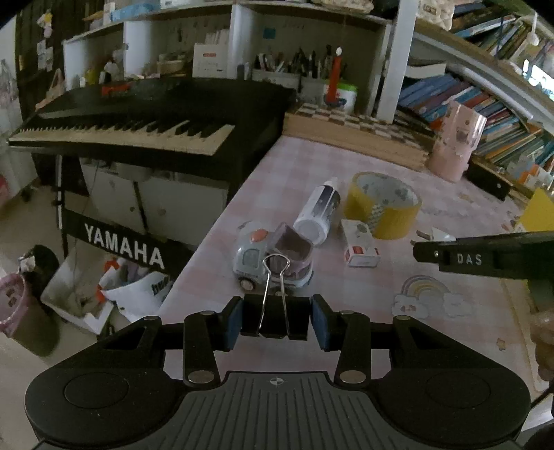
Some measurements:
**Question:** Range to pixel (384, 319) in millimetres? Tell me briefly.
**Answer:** In this image, the depth of pixel (384, 319) is roughly 199 mm.

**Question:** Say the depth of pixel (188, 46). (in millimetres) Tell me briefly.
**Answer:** The z-distance from the camera to pixel (188, 46) is 741 mm.

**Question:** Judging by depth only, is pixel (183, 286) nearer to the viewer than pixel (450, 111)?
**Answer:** Yes

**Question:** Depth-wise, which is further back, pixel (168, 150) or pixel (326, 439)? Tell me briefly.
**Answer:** As for pixel (168, 150) and pixel (326, 439), the farther away is pixel (168, 150).

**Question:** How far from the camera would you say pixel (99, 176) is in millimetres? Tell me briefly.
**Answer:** Seen from the camera, pixel (99, 176) lies at a depth of 938 mm.

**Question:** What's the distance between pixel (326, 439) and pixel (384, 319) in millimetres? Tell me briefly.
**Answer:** The Euclidean distance from pixel (326, 439) to pixel (384, 319) measures 181 mm.

